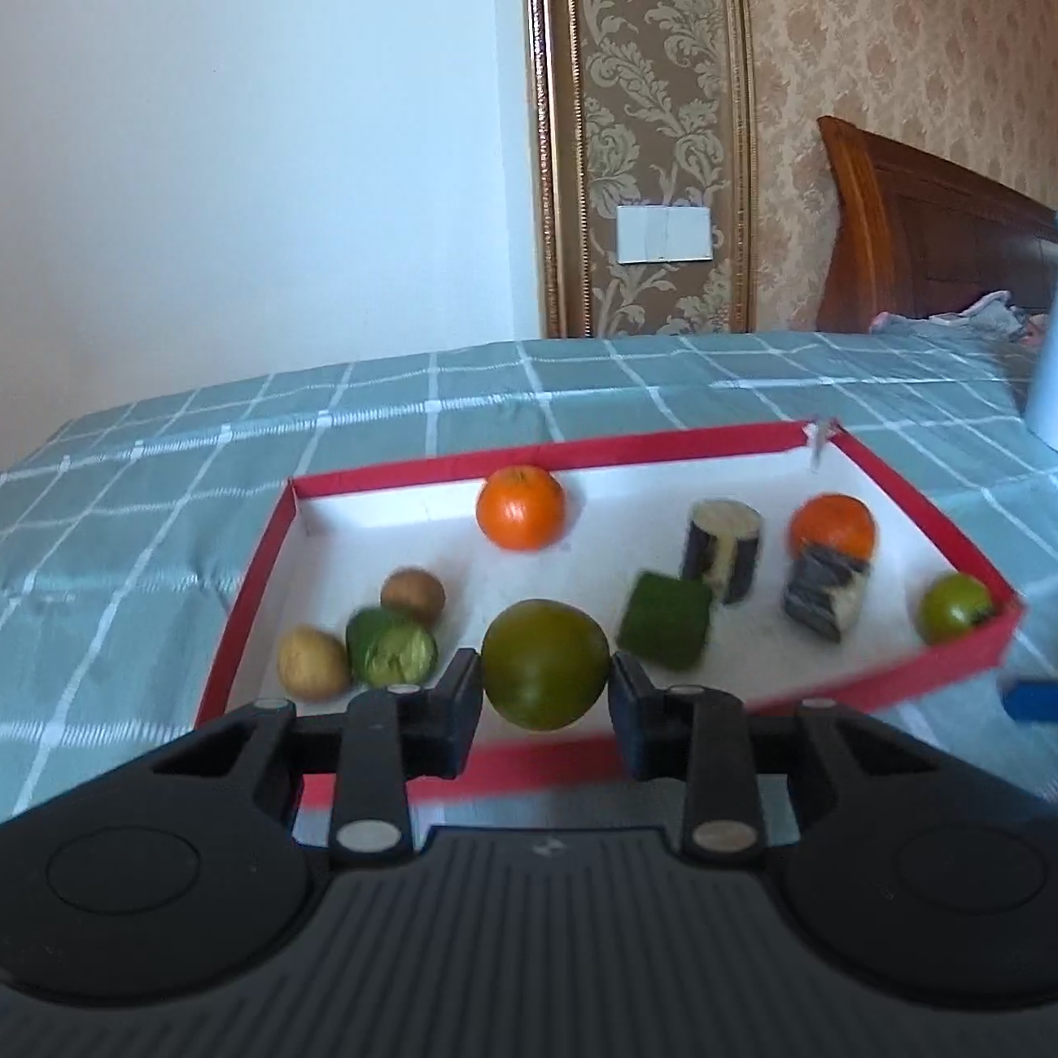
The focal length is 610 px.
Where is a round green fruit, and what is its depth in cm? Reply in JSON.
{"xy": [544, 664], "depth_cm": 13.6}
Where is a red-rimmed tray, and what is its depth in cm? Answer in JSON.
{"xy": [565, 456], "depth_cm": 32.6}
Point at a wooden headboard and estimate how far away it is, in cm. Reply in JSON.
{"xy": [931, 229], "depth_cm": 103.2}
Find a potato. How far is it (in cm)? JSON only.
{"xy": [312, 662], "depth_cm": 20.0}
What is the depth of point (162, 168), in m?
0.580
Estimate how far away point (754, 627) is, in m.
0.242
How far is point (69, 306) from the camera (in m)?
0.598
